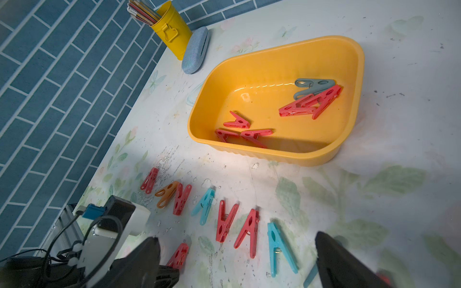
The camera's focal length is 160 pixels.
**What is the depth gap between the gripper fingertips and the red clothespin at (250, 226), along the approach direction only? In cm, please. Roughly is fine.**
9 centimeters

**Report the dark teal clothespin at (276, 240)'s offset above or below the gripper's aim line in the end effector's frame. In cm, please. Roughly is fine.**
Down: 10 centimeters

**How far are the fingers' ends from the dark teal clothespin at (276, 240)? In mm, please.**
134 millimeters

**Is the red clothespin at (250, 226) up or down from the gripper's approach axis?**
Down

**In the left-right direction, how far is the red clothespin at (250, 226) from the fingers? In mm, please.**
Right: 24 millimeters

